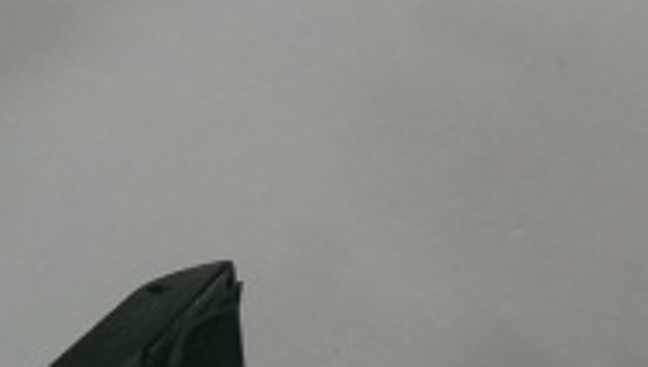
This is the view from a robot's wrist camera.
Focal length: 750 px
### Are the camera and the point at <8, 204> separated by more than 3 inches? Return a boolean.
True

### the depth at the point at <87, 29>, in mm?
~199 millimetres

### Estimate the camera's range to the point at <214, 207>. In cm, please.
~16.4 centimetres

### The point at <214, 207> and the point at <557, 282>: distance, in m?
~0.073 metres

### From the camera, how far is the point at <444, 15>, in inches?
~7.0 inches

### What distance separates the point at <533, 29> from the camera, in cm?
~17.0 centimetres

